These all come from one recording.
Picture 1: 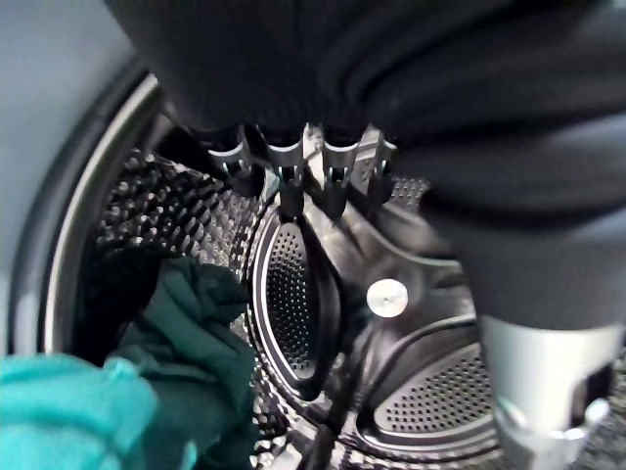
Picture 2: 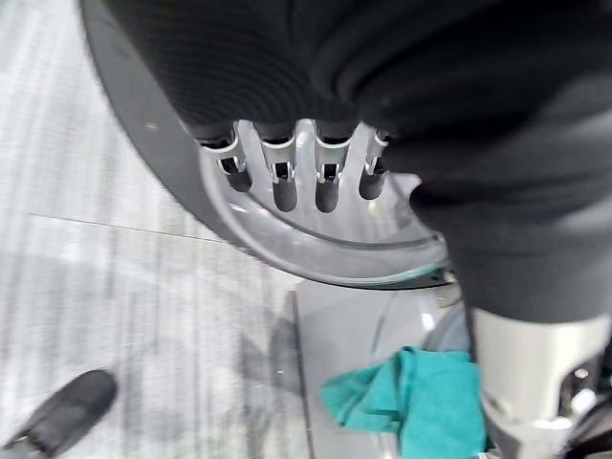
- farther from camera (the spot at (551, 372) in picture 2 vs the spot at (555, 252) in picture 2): The spot at (551, 372) in picture 2.
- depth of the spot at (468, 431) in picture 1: 49 centimetres.
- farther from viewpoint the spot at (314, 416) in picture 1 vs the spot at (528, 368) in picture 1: The spot at (314, 416) in picture 1.
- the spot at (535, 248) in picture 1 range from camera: 7 centimetres.
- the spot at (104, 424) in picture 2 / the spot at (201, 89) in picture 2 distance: 56 centimetres.
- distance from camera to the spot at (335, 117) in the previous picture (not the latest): 8 centimetres.
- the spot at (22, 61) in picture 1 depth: 9 centimetres.
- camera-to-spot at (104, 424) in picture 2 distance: 45 centimetres.
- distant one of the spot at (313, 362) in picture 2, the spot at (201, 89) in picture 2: The spot at (313, 362) in picture 2.
